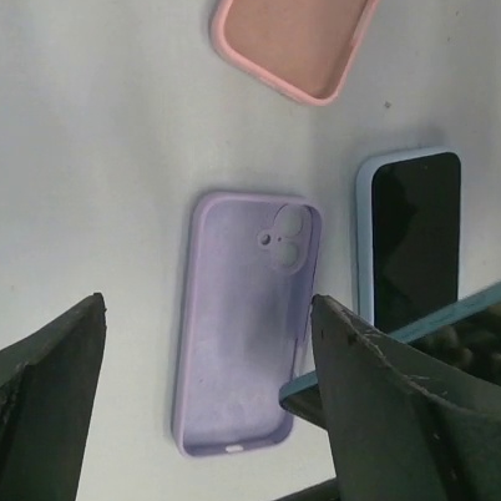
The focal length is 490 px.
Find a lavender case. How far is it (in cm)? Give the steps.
Location: (253, 254)
Edges: (232, 451), (260, 195)
Size in the image = sqrt((260 - 232)^2 + (451 - 195)^2) = 258 px
Actual size: about 15.5 cm
Distance from the camera = focal length * actual size / size in the image = 490 * 15.5 / 258 = 29.4 cm
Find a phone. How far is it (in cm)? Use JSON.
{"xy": [409, 188], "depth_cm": 28.8}
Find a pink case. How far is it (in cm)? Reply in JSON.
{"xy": [292, 18], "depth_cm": 24.4}
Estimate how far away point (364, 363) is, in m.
0.097
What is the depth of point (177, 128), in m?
0.238
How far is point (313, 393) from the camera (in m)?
0.235
